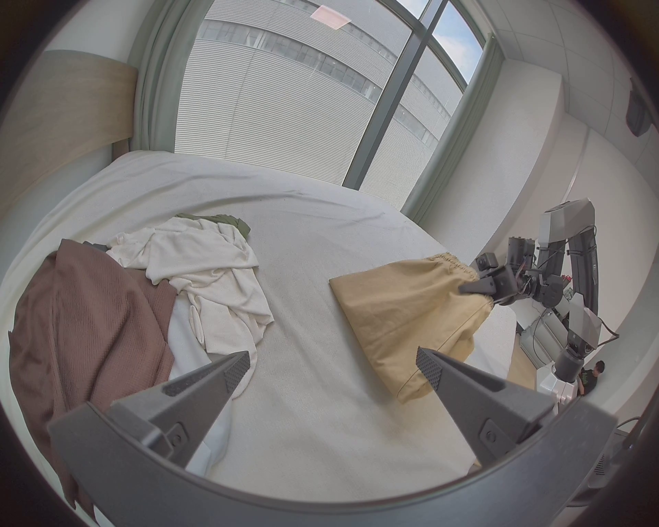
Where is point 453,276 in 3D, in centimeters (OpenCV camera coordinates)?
(19.8, 2.0, 24.9)

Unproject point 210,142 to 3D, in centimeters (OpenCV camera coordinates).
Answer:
(-71.9, -73.4, 81.3)

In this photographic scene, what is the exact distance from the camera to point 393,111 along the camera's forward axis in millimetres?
1055

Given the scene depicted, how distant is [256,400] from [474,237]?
2146 millimetres

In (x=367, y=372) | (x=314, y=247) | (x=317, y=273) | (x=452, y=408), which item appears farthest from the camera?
(x=314, y=247)

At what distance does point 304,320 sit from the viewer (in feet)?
0.916

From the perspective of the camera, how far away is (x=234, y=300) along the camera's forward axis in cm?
21.6

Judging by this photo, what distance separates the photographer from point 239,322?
0.206 metres

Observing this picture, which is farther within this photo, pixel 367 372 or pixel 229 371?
pixel 367 372

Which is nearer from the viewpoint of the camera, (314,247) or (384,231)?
(314,247)

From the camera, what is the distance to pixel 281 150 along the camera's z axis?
106.4 centimetres

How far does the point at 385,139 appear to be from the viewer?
1.226 meters

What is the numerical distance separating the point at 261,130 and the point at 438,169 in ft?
5.373

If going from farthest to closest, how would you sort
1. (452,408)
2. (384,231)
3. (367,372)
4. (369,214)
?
(369,214), (384,231), (367,372), (452,408)

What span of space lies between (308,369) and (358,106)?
62.90 inches

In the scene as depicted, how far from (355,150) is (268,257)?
53.81 inches

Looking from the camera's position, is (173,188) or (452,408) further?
(173,188)

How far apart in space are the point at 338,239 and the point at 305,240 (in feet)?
0.389

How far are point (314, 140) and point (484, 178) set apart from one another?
5.650 ft

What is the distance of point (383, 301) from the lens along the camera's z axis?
0.892ft

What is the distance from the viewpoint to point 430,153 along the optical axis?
146.7cm

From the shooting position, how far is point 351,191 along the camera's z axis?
49.24 inches

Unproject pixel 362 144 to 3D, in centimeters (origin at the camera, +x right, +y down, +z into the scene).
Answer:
(26.7, -97.0, 126.8)
